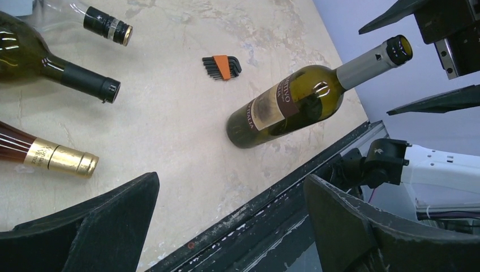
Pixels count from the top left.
A box must be placed so both the wine bottle @ x=302, y=100 and the gold-capped bottle @ x=25, y=149 are to its left in the image. Which one should it sit just beside, the gold-capped bottle @ x=25, y=149 or the wine bottle @ x=302, y=100?
[1] the gold-capped bottle [2] the wine bottle
Answer:
2
Would panning the wrist camera slightly right bring the gold-capped bottle @ x=25, y=149 nearer the image centre?
[1] yes [2] no
Answer:
2
If this photo were flipped upside down, would the wine bottle @ x=302, y=100 appear below the gold-capped bottle @ x=25, y=149?
[1] no [2] yes
Answer:
2
